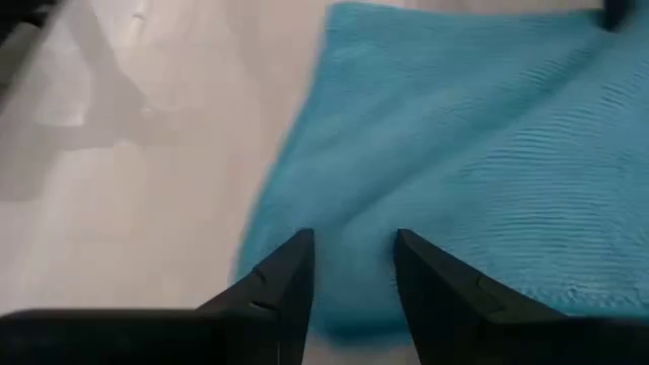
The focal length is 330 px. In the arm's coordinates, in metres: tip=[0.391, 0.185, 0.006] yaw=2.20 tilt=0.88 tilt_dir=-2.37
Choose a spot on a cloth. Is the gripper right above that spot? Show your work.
Cloth: pixel (354, 254)
Spot straight below the gripper: (360, 247)
Gap right in the picture ~ -0.003 m
Gap up in the picture ~ -0.002 m
Picture right, in the arm's axes = (cos(yaw), sin(yaw)) = (cos(2.20), sin(2.20)) = (-0.589, 0.808)
Picture up, in the arm's axes = (-sin(yaw), cos(yaw)) = (-0.808, -0.589)
Move = gap right * picture right + gap up * picture up = -0.003 * (-0.589, 0.808) + (-0.002) * (-0.808, -0.589) = (0.003, -0.001) m
New position = tip + move = (0.391, 0.185) + (0.003, -0.001) = (0.394, 0.184) m
Length of the move = sqrt(0.003**2 + (-0.001)**2) = 0.003 m
Lined up (within 0.02 m)? 0.003 < 0.02, so yes
